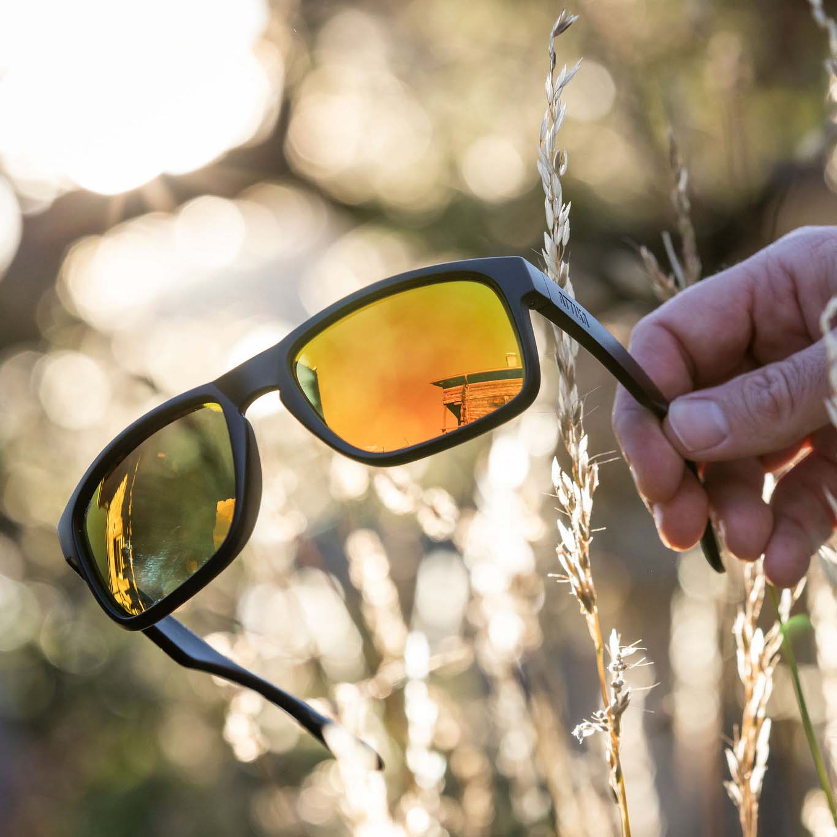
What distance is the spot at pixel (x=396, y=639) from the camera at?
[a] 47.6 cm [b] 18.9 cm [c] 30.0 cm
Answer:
c
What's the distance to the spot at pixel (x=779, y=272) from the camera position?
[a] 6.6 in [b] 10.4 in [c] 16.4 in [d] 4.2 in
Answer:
b
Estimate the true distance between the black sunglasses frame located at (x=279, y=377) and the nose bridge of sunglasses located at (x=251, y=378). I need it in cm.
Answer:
0.8 cm
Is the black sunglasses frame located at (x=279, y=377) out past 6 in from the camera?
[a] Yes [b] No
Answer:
a
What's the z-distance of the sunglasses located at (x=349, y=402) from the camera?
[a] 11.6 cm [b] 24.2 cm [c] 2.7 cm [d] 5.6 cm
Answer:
b
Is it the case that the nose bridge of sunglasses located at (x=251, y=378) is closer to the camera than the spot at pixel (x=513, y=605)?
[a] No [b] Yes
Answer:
b
